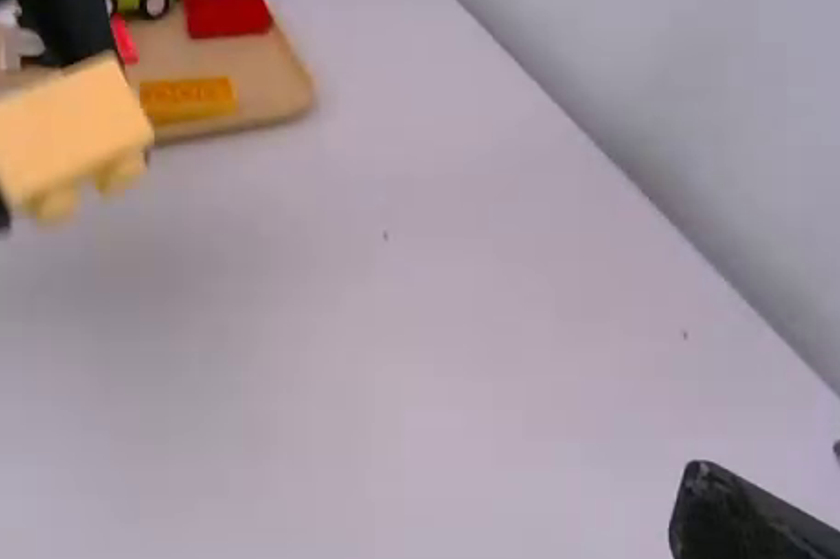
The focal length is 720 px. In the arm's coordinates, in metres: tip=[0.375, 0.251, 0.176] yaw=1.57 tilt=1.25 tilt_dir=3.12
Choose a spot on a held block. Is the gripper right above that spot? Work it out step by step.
Held block: pixel (61, 135)
Where the gripper would land: below the picture
Error right in the picture ≈ -0.055 m
Error up in the picture ≈ 0.080 m
Picture right, in the arm's axes = (cos(yaw), sin(yaw)) = (cos(1.57), sin(1.57)) = (0.001, 1.000)
Picture up, in the arm's axes = (-sin(yaw), cos(yaw)) = (-1.000, 0.001)
Move = error right × picture right + error up × picture up = -0.055 × (0.001, 1.000) + 0.080 × (-1.000, 0.001) = (-0.080, -0.055) m
Goal = tip + move = (0.375, 0.251) + (-0.080, -0.055) = (0.295, 0.196) m
Length of the move = √((-0.080)² + (-0.055)²) = 0.097 m
Lined up (within 0.02 m)? 0.097 ≥ 0.02, so no
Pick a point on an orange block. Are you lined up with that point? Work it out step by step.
Orange block: pixel (190, 98)
Where the gripper would land: below the picture
Error right in the picture ≈ -0.076 m
Error up in the picture ≈ 0.363 m
Picture right, in the arm's axes = (cos(yaw), sin(yaw)) = (cos(1.57), sin(1.57)) = (0.001, 1.000)
Picture up, in the arm's axes = (-sin(yaw), cos(yaw)) = (-1.000, 0.001)
Move = error right × picture right + error up × picture up = -0.076 × (0.001, 1.000) + 0.363 × (-1.000, 0.001) = (-0.363, -0.076) m
Goal = tip + move = (0.375, 0.251) + (-0.363, -0.076) = (0.012, 0.175) m
Length of the move = √((-0.363)² + (-0.076)²) = 0.371 m
Lined up (within 0.02 m)? 0.371 ≥ 0.02, so no
